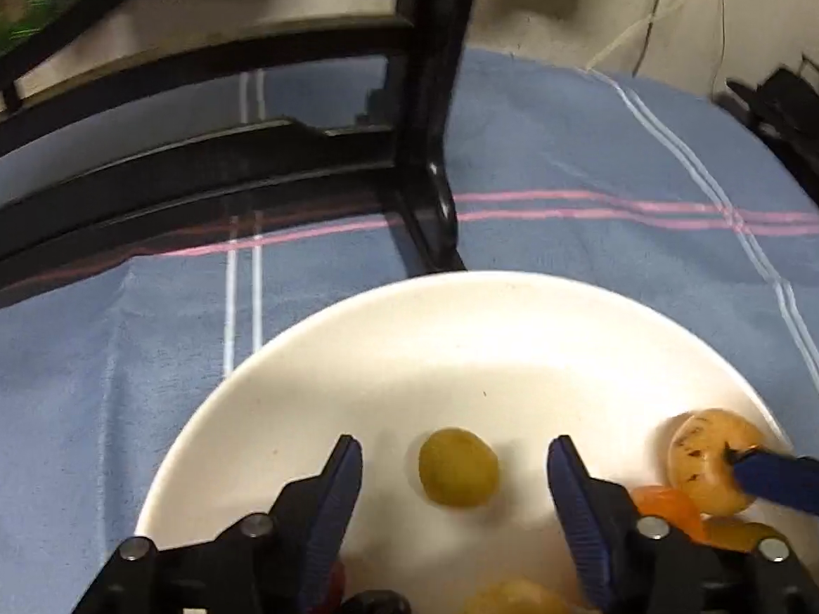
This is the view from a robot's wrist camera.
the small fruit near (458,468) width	1 in
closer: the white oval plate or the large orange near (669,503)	the large orange
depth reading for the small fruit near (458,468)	5 in
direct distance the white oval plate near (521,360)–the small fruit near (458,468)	2 in
